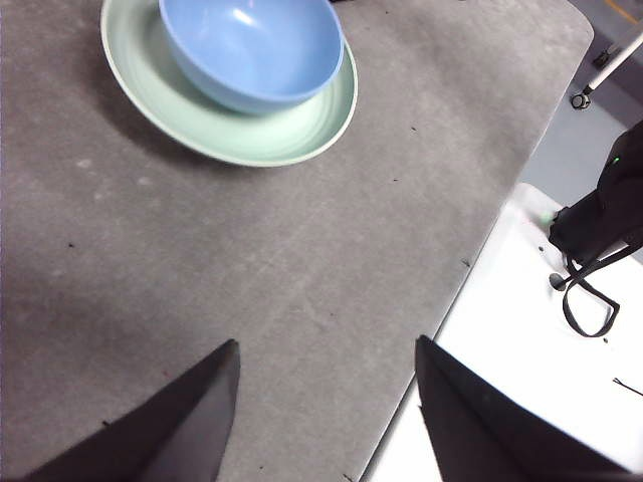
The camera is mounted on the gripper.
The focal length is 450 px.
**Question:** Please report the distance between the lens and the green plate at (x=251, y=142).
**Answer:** 40.3 cm.

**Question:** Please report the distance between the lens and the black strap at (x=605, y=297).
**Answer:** 46.7 cm.

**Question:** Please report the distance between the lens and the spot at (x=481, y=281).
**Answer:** 42.7 cm.

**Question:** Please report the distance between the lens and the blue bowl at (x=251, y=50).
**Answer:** 42.4 cm.

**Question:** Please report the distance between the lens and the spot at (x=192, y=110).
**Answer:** 39.6 cm.

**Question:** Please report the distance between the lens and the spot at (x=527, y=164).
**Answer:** 53.8 cm.

